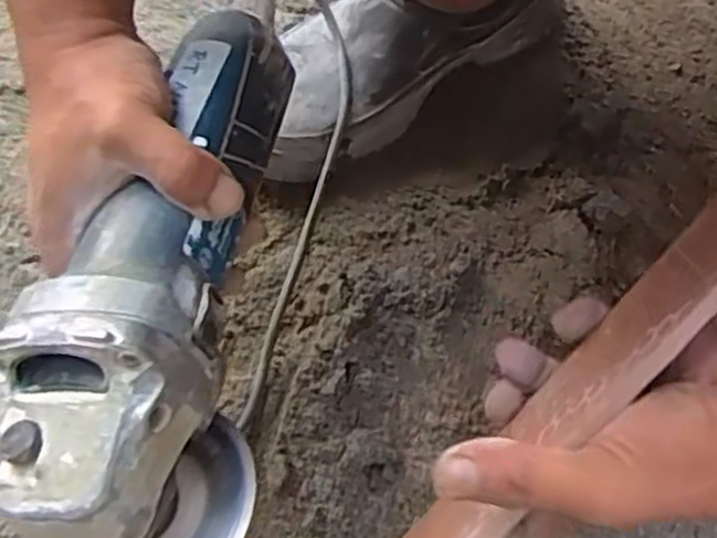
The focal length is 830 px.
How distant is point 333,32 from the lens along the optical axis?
553 mm

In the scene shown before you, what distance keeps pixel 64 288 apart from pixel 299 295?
22.0 centimetres

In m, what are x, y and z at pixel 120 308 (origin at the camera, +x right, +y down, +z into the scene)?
(-0.084, 0.013, 0.314)

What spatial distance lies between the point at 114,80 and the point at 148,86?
0.014 meters

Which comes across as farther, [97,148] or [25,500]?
[97,148]

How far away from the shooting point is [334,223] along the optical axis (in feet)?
1.808

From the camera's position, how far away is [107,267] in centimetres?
34.1

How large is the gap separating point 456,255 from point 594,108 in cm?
15.3

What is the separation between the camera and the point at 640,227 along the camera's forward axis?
0.513 m

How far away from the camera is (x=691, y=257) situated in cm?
31.8

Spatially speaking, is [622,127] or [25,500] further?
[622,127]

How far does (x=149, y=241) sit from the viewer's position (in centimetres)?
34.2

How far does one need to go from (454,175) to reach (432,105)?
2.38 inches

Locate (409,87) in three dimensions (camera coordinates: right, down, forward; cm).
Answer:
(3.6, -12.2, 54.9)

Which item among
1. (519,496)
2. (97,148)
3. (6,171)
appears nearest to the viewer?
(519,496)

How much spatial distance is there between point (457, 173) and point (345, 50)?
4.44 inches

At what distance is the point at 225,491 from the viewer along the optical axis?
35.6 centimetres

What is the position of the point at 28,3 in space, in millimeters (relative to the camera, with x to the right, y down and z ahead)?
(-136, -112, 360)

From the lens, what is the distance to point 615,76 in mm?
582

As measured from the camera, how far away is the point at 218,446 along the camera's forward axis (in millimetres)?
366

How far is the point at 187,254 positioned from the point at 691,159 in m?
0.360

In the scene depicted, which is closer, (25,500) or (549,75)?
(25,500)

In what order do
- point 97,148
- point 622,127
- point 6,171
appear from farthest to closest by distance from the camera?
point 6,171, point 622,127, point 97,148
